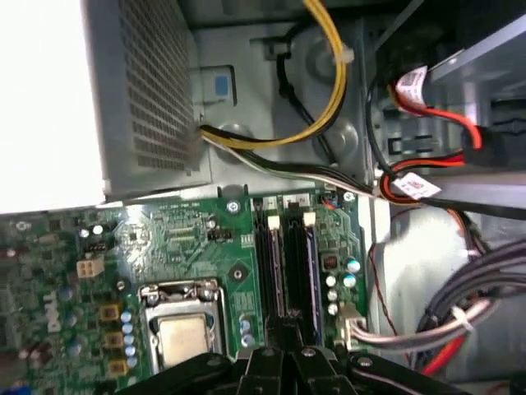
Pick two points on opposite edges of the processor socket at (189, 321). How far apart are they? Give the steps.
True size ≈ 4.9 cm
Opposite edges: (147, 329), (224, 316)
Size in the image = √((224 - 147)² + (329 - 316)²) = 78 px
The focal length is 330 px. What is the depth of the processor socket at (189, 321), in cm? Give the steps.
Depth = focal length · true size / size in the image = 330 · 4.9 / 78 = 20.7 cm
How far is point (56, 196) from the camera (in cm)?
6.2
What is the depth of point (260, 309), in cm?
21.1
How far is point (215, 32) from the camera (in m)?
0.209
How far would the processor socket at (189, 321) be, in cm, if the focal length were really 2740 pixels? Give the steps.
Depth = focal length · true size / size in the image = 2740 · 4.9 / 78 = 172.1 cm
